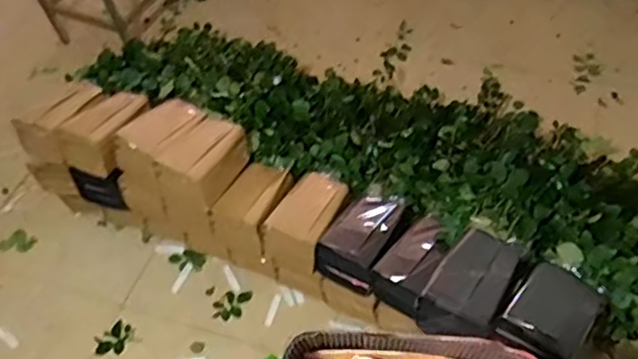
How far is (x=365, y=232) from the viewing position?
147.0 centimetres

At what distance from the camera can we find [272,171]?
165.0 cm

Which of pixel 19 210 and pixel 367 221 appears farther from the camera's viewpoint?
pixel 19 210

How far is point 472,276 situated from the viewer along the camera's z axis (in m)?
1.227

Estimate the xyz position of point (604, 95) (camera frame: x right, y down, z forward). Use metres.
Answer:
(0.968, -0.283, 2.016)

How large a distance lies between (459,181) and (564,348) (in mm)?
514

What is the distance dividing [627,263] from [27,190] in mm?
1788

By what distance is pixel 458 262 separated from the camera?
1265 mm

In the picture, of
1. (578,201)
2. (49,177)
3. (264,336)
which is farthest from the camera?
(49,177)

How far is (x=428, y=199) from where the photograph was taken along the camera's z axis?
5.204 feet

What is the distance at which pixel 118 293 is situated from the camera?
5.792 feet

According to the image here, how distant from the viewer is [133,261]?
1.809 m

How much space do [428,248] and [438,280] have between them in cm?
19.8

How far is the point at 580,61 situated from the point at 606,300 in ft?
3.805

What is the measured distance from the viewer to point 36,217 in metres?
1.976

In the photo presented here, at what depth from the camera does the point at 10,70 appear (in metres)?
2.470

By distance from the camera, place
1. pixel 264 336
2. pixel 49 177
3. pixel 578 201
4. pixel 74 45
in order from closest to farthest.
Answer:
pixel 578 201 → pixel 264 336 → pixel 49 177 → pixel 74 45

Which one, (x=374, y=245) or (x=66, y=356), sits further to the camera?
(x=66, y=356)

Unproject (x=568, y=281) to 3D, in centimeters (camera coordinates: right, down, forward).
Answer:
(51.0, 20.9, 123.4)

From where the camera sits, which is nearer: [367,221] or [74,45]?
[367,221]

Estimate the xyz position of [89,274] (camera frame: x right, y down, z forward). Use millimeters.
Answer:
(-661, 273, 1819)

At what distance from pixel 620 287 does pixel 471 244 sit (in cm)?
32.4

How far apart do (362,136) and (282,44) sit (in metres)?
0.863
